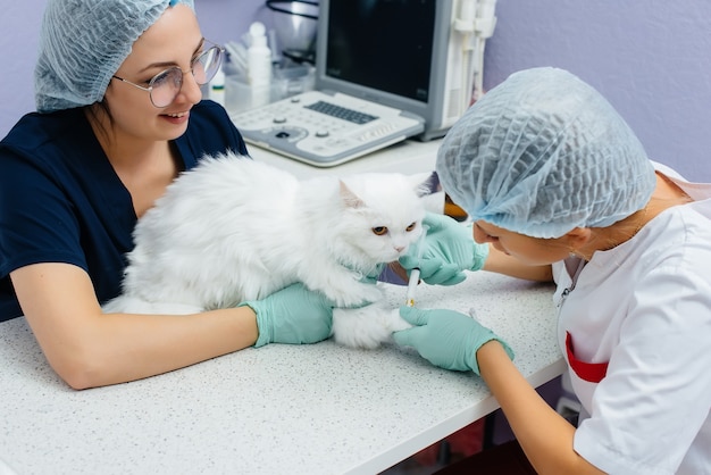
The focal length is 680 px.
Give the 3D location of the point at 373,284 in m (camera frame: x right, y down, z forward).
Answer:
(0.03, 0.08, 1.19)

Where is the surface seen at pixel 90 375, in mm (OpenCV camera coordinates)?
(-396, 206, 1021)

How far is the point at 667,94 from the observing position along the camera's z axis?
1833mm

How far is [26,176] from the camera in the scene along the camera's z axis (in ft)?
3.63

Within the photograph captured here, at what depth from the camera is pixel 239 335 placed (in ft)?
3.69

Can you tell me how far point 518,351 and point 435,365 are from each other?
16 cm

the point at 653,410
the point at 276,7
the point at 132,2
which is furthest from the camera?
the point at 276,7

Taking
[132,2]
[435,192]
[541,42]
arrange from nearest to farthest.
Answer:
[132,2] → [435,192] → [541,42]

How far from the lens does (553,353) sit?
1.17 m

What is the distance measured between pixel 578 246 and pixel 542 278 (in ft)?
1.21

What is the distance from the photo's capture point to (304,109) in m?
2.15

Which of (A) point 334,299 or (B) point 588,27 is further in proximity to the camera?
(B) point 588,27

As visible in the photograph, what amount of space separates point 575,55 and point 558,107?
47.4 inches

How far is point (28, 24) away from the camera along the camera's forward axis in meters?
1.95

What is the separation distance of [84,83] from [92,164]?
14 centimetres

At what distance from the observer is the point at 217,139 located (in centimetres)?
146

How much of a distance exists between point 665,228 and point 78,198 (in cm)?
94

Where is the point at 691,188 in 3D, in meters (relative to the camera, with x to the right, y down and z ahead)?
(0.55, -0.08, 1.12)

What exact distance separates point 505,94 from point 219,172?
0.54m

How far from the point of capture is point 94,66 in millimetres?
1116

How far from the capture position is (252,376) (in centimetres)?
108

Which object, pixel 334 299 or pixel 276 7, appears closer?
pixel 334 299

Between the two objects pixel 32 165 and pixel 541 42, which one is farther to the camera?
pixel 541 42
